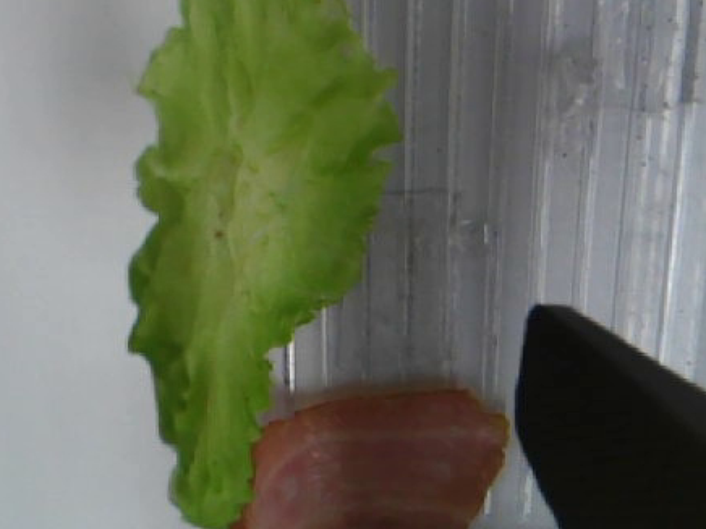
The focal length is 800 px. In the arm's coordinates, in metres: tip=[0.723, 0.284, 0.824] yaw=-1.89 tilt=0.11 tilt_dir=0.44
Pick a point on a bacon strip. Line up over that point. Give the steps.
Bacon strip: at (384, 468)
Where the gripper would land: (253, 236)
Error right in the image ≈ 0.037 m
Error up in the image ≈ -0.080 m
Image right, in the arm's axes = (cos(yaw), sin(yaw)) = (cos(-1.89), sin(-1.89)) = (-0.314, -0.949)
Image up, in the arm's axes = (-sin(yaw), cos(yaw)) = (0.949, -0.314)
Move = error right * image right + error up * image up = 0.037 * (-0.314, -0.949) + (-0.080) * (0.949, -0.314) = (-0.088, -0.010) m
Goal = tip + move = (0.723, 0.284) + (-0.088, -0.010) = (0.635, 0.274) m
Distance to move = sqrt((-0.088)^2 + (-0.010)^2) = 0.089 m
Lined up before the move (within 0.02 m)? 0.089 >= 0.02, so no
